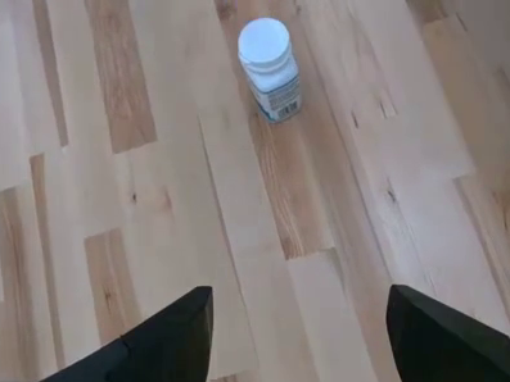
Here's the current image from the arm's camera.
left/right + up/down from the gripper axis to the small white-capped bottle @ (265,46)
0.8 centimetres to the left; 7.9 centimetres up.
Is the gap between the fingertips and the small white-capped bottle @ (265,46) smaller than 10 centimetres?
No.
